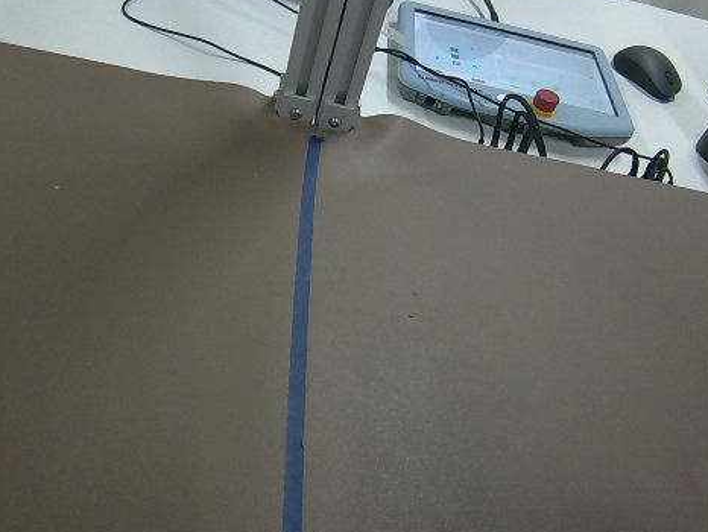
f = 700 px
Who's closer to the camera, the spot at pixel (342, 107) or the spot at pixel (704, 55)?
the spot at pixel (342, 107)
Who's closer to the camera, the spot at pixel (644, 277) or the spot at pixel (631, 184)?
the spot at pixel (644, 277)
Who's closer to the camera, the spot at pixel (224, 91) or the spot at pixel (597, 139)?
the spot at pixel (224, 91)
